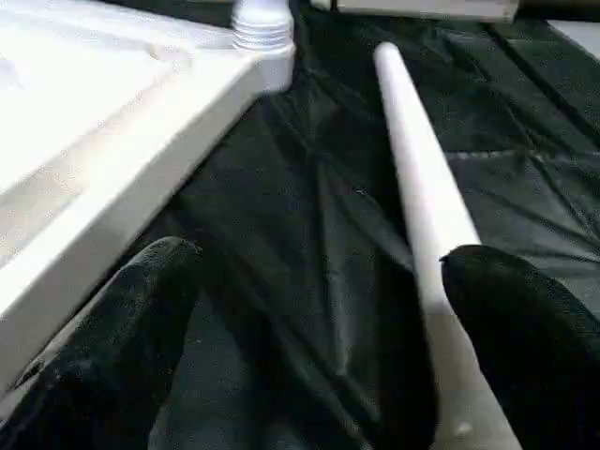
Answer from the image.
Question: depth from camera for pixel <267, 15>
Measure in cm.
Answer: Roughly 32.6 centimeters

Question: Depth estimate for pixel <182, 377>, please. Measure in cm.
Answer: Roughly 16.8 centimeters

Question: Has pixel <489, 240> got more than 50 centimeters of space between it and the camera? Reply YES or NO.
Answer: NO

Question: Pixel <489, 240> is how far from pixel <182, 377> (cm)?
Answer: Roughly 20.2 centimeters

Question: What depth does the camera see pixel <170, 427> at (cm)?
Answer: Roughly 15.4 centimeters

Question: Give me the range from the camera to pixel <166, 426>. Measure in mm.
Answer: Roughly 155 millimeters

